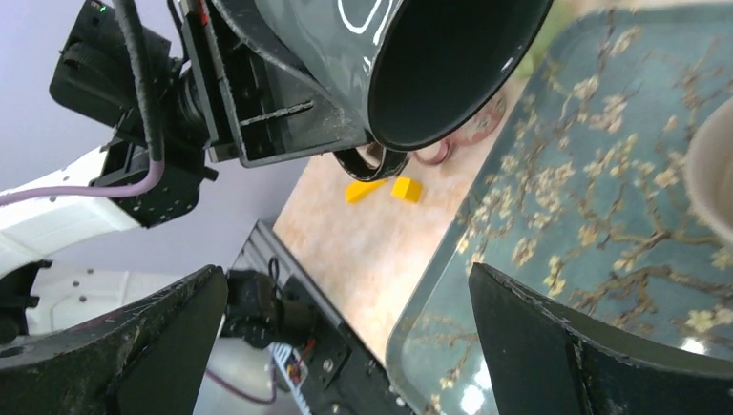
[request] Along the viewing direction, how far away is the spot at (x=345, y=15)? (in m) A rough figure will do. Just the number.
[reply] 0.12
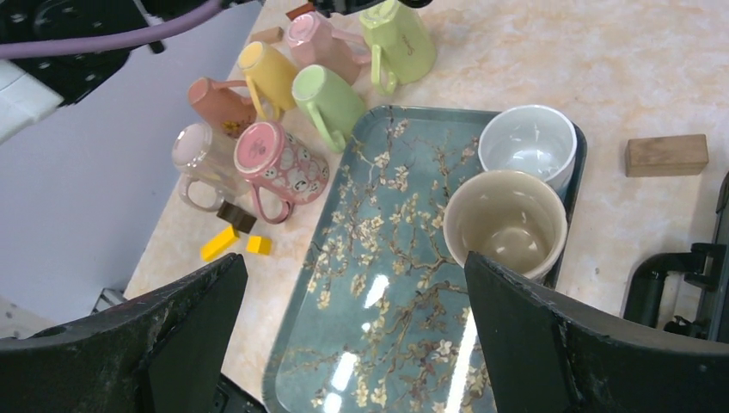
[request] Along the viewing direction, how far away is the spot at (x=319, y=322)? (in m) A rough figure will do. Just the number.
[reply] 0.49
